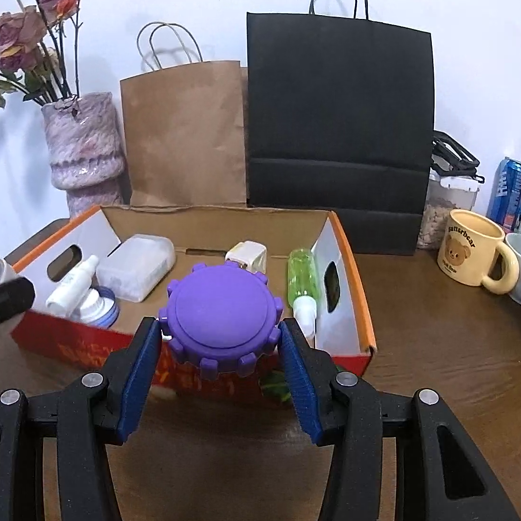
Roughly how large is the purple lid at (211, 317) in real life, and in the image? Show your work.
Real span ≈ 4.7 cm
Opposite edges: (168, 302), (277, 341)
Apparent span = sqrt((277 - 168)^2 + (341 - 302)^2) = 116 px
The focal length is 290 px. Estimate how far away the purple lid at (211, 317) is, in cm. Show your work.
Depth = focal length * real span / apparent span = 290 * 4.7 / 116 = 11.8 cm
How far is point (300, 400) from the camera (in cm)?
8.0
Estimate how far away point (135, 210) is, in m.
0.391
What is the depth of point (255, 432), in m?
0.174
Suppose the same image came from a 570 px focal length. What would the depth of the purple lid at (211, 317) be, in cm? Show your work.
Depth = focal length * real span / apparent span = 570 * 4.7 / 116 = 23.1 cm
